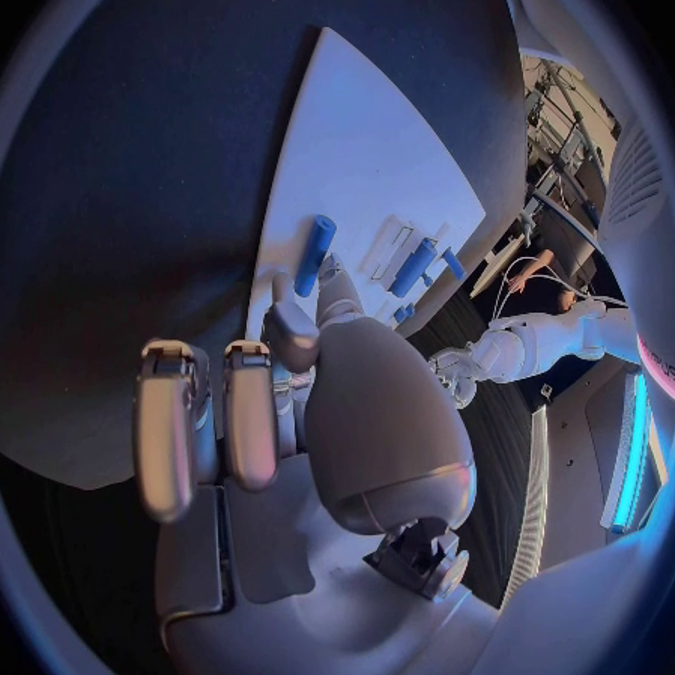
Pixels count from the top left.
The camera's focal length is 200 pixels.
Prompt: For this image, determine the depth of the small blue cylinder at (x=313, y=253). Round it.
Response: 13 centimetres.

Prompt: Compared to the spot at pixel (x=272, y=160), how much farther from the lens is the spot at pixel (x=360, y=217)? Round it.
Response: The spot at pixel (x=360, y=217) is farther by 6 centimetres.

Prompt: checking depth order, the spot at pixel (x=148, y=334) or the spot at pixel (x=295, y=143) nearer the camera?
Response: The closer one is the spot at pixel (x=295, y=143).

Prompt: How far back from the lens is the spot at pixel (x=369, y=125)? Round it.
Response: I'd estimate 9 centimetres.

